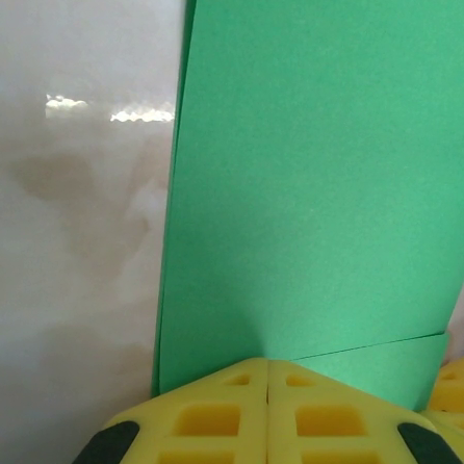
**What advance is still needed to bring the fingertips level with the green paper near (395, 371), in millimeters?**
30 mm

**How far ahead along the tool axis is the green sheet near (345, 127) from the TCP, in millimeters?**
22 mm

**The green paper near (395, 371), left or right of the fingertips, and how much, in millimeters?**
41 mm to the right

**Based on the wrist camera, what up or down move of the end effector aligns it with the green sheet near (345, 127), in millimeters?**
53 mm up

**Is the green sheet near (345, 127) left or right of the robot hand?**
right

